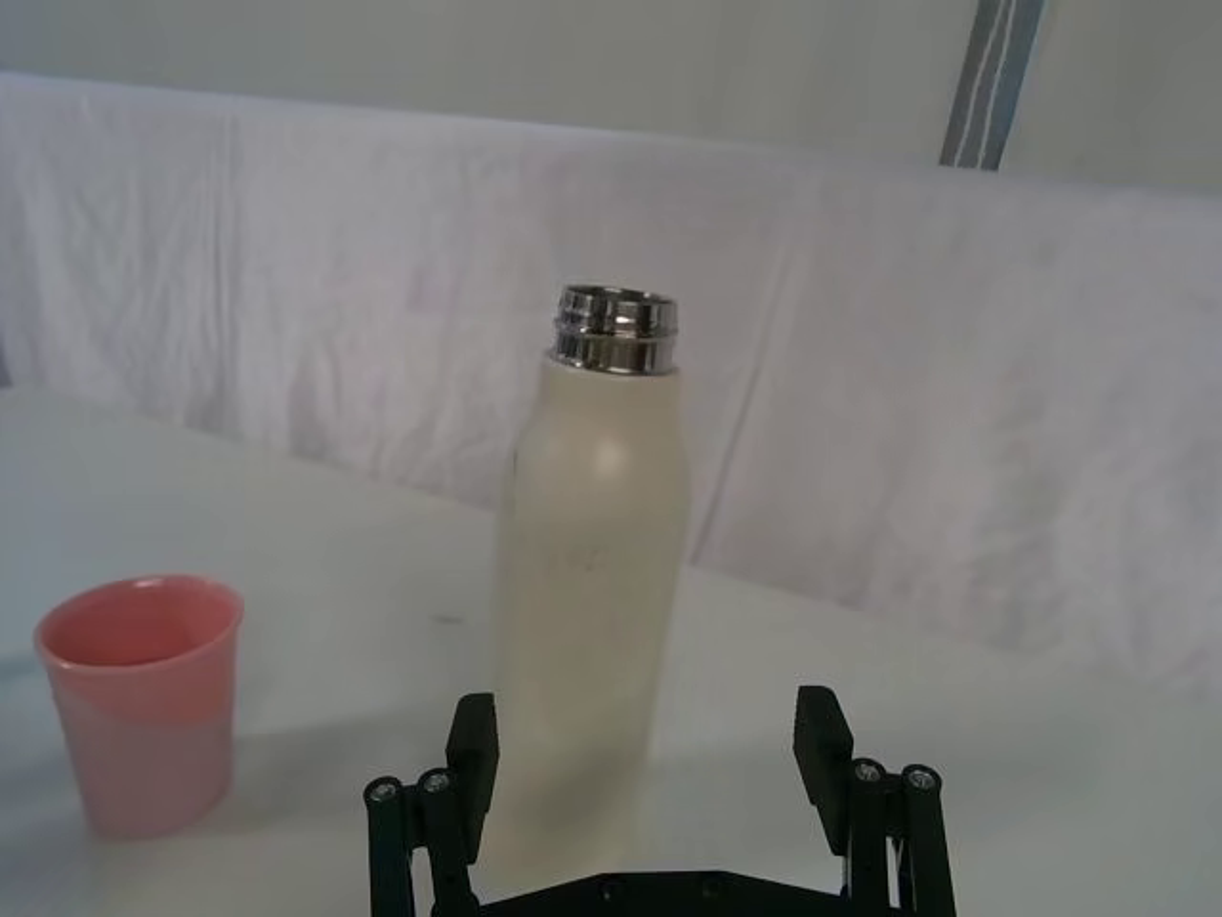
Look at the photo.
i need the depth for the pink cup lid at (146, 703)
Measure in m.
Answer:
Roughly 0.264 m.
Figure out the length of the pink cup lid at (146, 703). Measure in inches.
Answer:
Roughly 3.9 in.
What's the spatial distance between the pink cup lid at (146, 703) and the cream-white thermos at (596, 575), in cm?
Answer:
Roughly 17.0 cm.
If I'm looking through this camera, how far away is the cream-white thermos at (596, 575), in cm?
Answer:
Roughly 23.7 cm.
